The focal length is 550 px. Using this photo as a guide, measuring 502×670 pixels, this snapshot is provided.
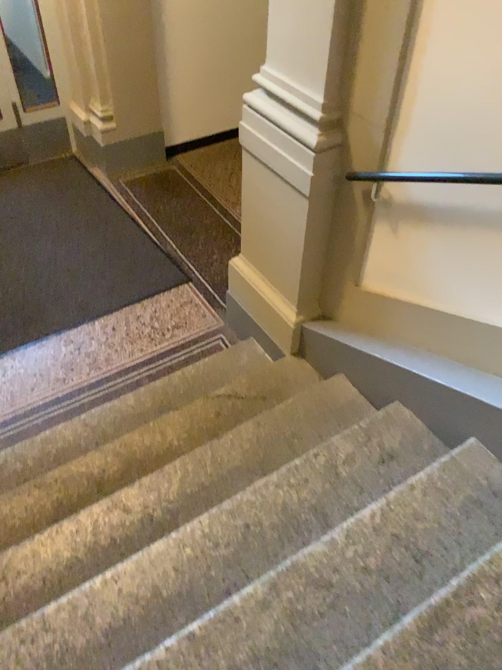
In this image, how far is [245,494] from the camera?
1.96 metres

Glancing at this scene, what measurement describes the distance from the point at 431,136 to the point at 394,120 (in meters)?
0.16

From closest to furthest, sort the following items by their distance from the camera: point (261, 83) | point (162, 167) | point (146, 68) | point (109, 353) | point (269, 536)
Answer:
point (269, 536) → point (261, 83) → point (109, 353) → point (146, 68) → point (162, 167)

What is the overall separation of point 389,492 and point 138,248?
8.68ft

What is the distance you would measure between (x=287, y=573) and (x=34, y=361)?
2101 millimetres

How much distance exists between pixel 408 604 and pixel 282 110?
1.81 metres

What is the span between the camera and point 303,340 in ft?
8.97

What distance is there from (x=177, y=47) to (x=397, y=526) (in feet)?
12.9

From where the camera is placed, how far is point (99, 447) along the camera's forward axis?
8.30 ft

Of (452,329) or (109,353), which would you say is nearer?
(452,329)

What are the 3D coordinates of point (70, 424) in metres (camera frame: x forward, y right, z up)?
(2.74, -0.89, -0.47)

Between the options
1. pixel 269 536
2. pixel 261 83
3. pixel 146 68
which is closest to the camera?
pixel 269 536

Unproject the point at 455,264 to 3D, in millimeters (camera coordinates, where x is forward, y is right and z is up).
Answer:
(1933, 715, 221)

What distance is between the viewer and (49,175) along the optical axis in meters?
4.54

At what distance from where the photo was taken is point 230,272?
2996 mm

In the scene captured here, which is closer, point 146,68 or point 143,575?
point 143,575

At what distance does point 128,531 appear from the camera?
1997 mm

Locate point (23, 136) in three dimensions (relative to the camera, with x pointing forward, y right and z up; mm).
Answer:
(4516, -1844, 1561)

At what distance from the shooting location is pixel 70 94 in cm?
434

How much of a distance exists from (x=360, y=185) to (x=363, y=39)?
0.52 meters

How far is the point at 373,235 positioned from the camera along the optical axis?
2.25 metres

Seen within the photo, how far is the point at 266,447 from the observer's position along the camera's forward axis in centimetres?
228

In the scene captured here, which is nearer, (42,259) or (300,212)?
(300,212)
